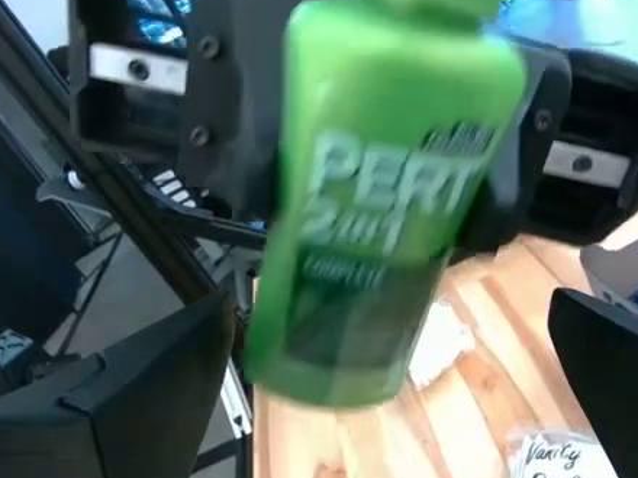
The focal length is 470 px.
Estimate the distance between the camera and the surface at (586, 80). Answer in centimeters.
13.9
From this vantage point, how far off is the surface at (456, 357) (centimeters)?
48.0
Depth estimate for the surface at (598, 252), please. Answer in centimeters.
40.8
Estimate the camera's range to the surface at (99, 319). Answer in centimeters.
311.2
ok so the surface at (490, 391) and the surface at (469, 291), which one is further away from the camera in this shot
surface at (469, 291)
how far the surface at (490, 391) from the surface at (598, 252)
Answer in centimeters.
16.1
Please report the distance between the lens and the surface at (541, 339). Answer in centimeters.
44.8
